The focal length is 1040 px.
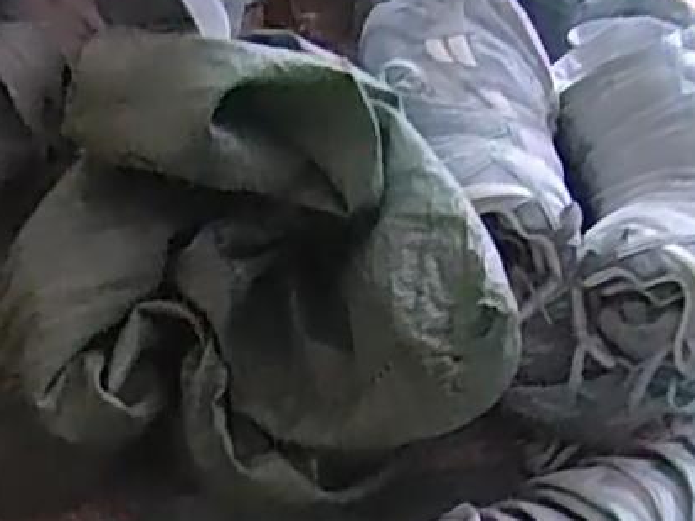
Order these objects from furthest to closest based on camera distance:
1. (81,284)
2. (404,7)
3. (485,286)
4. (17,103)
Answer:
(404,7)
(17,103)
(81,284)
(485,286)

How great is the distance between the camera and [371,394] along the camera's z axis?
2.716 feet

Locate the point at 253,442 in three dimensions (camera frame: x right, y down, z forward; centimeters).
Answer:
(-7.6, 14.7, 84.2)

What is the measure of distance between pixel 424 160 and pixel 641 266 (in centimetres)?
18.6

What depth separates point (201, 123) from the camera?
757 millimetres

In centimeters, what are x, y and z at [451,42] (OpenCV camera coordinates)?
(10.1, -21.0, 100.6)

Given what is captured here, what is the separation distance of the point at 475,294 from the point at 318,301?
0.516ft

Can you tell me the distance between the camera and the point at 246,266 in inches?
32.78

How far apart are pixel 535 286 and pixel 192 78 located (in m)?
0.321

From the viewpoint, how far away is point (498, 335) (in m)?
0.704

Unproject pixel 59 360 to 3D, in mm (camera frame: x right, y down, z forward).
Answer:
(-219, 76, 792)

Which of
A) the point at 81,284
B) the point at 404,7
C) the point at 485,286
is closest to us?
the point at 485,286

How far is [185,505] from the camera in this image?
2.831 ft

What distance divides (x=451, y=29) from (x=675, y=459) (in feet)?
1.505

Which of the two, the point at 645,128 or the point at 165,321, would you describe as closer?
the point at 165,321

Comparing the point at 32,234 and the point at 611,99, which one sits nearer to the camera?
the point at 32,234

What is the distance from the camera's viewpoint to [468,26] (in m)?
1.016

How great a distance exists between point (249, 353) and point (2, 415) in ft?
0.692

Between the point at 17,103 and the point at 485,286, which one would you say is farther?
the point at 17,103

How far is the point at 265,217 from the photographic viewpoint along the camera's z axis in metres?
0.820

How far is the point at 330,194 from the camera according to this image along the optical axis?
81.4cm

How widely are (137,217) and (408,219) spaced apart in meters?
0.217

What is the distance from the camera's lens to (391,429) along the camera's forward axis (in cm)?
82.2
